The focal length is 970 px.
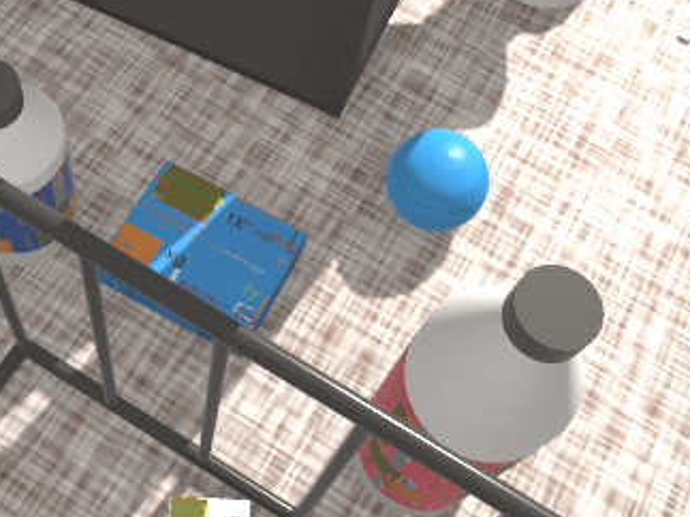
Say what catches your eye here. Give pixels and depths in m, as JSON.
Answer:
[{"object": "bottle", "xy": [485, 383], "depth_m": 0.346}]

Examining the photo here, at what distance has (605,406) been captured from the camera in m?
0.530

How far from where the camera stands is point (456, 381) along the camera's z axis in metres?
0.354

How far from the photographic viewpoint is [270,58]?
0.577 meters

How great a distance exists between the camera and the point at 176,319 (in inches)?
19.74

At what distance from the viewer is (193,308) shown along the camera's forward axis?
0.303m

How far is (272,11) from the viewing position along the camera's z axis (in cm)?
59.1
